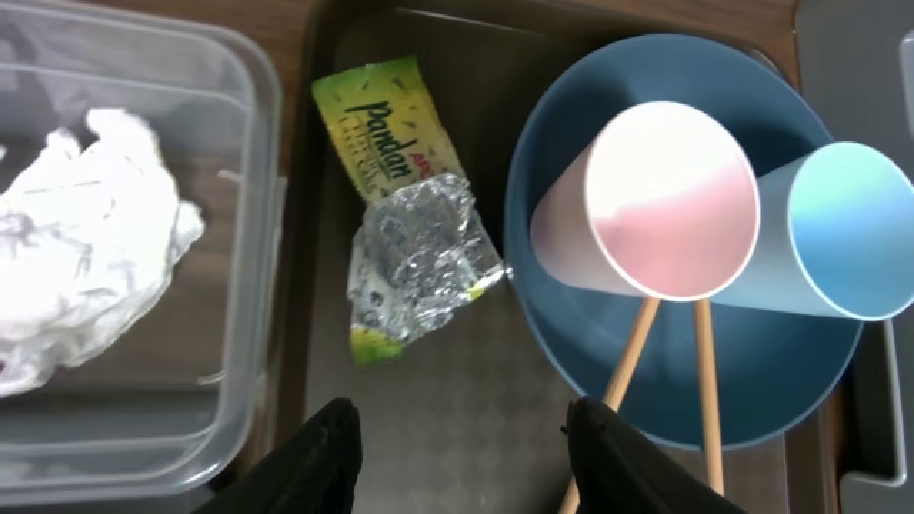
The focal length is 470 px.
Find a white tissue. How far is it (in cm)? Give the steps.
Position in the image: (100, 229)
Edges: (23, 173), (118, 334)
Size in pixels = √((118 − 23)² + (334 − 173)²) = 187 px
Real size ≈ 7.6 cm
Distance from the camera = focal length × real size ÷ size in pixels = 470 × 7.6 ÷ 187 = 19.1 cm
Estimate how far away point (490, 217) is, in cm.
25.0
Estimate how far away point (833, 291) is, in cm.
21.0
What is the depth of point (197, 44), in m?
0.137
